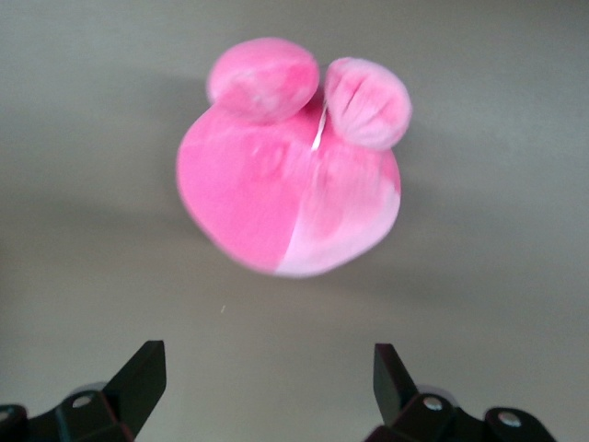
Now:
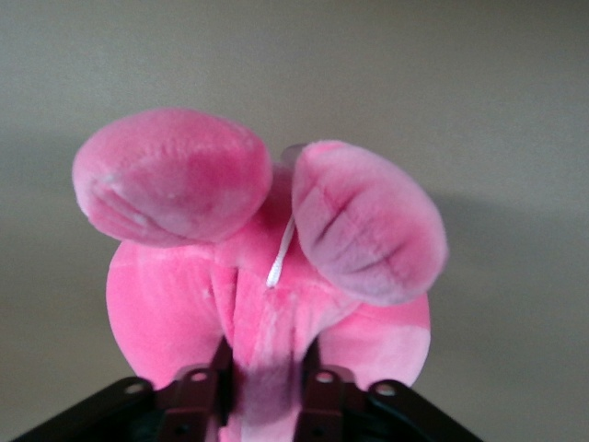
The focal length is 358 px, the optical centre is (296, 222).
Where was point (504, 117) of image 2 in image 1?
[459, 52]
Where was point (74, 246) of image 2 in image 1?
[133, 140]
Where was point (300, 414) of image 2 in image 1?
on the gripper
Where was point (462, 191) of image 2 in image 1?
[426, 107]
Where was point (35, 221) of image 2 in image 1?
[103, 119]
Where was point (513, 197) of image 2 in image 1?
[463, 113]
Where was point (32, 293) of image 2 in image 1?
[99, 177]
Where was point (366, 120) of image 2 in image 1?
[360, 49]
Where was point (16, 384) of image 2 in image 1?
[84, 250]
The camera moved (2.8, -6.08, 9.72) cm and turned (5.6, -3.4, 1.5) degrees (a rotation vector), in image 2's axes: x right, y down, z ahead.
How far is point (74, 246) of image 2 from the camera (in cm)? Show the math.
Same point in image 1: (133, 140)
Lens distortion: small
With the camera's turn undone = (133, 140) rotated by (-5.6, 3.4, -1.5) degrees = (159, 181)
Parallax in x = 159 - 74 = 85 px
Pixels from centre = 159 - 296 = -137 px
Depth = (focal length × move right - pixels from centre × move ahead) / parallax = (358 × 2.8 - (-137) × 9.72) / 85 = (1002.4 - (-1331.64)) / 85 = 2334.04 / 85 = 27.5 cm
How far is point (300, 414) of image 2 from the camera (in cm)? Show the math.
Same point in image 1: it moves with the camera, so can't triangulate
Estimated depth ≈ 9.3 cm
